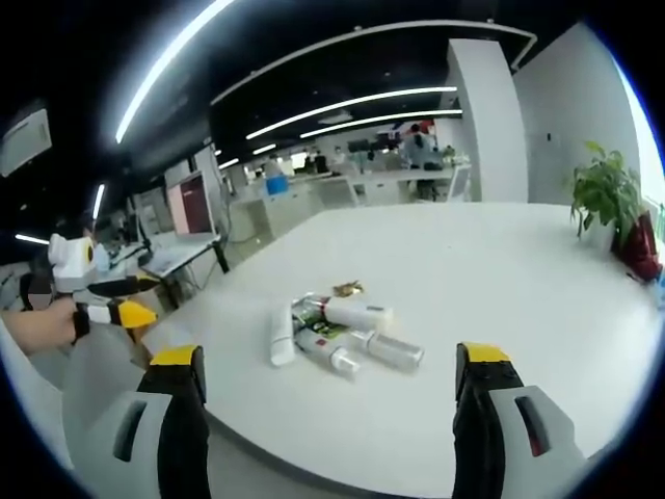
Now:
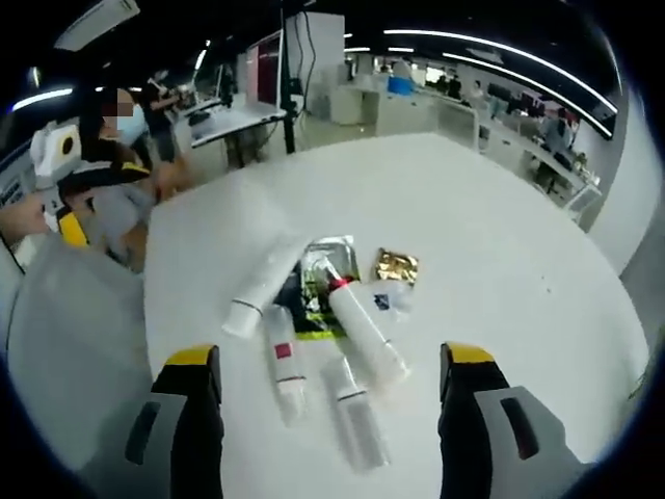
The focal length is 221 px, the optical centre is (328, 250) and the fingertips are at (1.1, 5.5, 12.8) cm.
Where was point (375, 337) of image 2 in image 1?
[366, 315]
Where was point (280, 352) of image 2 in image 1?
[320, 343]
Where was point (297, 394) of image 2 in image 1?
[345, 356]
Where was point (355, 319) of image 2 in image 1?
[348, 314]
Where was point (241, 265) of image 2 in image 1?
[255, 333]
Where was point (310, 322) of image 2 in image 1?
[322, 333]
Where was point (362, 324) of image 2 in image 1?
[354, 314]
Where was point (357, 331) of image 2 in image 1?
[354, 319]
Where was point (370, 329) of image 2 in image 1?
[360, 314]
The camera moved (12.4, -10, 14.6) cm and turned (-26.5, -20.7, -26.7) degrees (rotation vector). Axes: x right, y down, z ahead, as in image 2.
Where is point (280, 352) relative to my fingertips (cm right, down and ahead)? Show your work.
In image 1: (320, 343)
Lens distortion: small
Corrected for the turn = (320, 343) rotated by (26.5, 20.7, 26.7) degrees = (382, 245)
Shift in y = 245 - 352 = -107 px
Pixels from centre = 245 - 250 = -5 px
Depth = (focal length * move down - pixels from centre * move ahead) / shift = (221 * (-10) - (-5) * 14.6) / (-107) = (-2210 - (-73)) / (-107) = -2137 / (-107) = 20.0 cm
Right of the camera: about -4.9 cm
Down from the camera: about 10.2 cm
From the fingertips = (right, down, depth) - fingertips = (-4.9, 10.2, 20.0) - (1.1, 5.5, 12.8) = (-6.0, 4.7, 7.2) cm
Between the fingers? no
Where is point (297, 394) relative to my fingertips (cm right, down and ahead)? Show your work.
In image 1: (345, 356)
Lens distortion: too large to triangulate
Depth: about 17.3 cm
Right of the camera: about -2.9 cm
Down from the camera: about 13.5 cm
From the fingertips = (right, down, depth) - fingertips = (-2.9, 13.5, 17.3) - (1.1, 5.5, 12.8) = (-4.0, 8.0, 4.5) cm
Between the fingers? no
